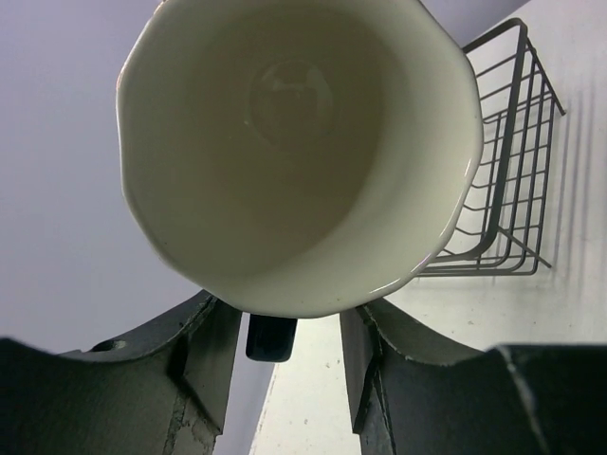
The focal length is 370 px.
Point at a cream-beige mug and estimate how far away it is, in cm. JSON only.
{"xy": [302, 135], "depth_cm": 13.3}
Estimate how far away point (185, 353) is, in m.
0.078
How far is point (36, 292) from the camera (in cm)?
57.5
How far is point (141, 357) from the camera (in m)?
0.062
